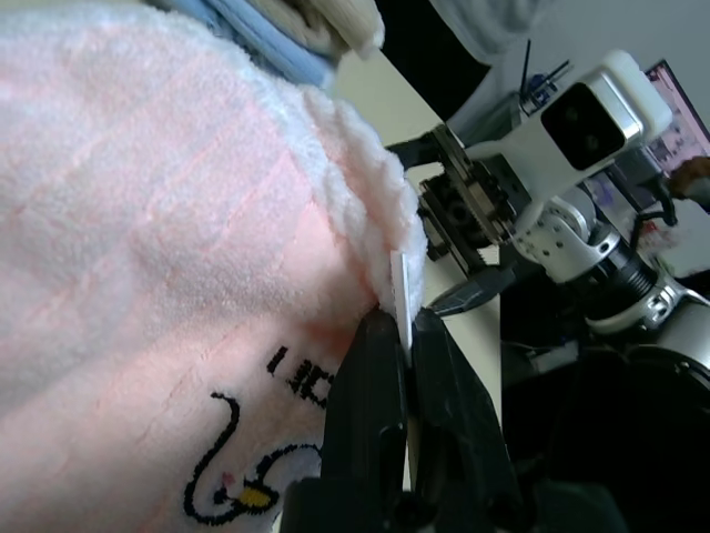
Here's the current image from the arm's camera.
I want to know how far the point at (346, 420) is from the camera.
[A] 78 millimeters [B] 114 millimeters
A
Estimate depth: the point at (693, 363).
[A] 168 millimeters [B] 963 millimeters [C] 538 millimeters [D] 301 millimeters
D
Depth check: which is nearer the camera, the point at (260, 379) or the point at (587, 198)?
[A] the point at (260, 379) [B] the point at (587, 198)
A
What's the depth to the point at (306, 73)?
[A] 3172 millimeters [B] 675 millimeters [C] 311 millimeters [D] 1463 millimeters
C
Say the depth of the point at (418, 151).
[A] 253 millimeters [B] 151 millimeters [C] 425 millimeters
A
How far away from the viewer does the point at (475, 281) sit?
[A] 944 millimeters [B] 121 millimeters [C] 476 millimeters [D] 240 millimeters
D
Find the real distance, not the image one, between the point at (693, 363) and the point at (587, 198).
[A] 135 millimeters [B] 303 millimeters [C] 202 millimeters
A
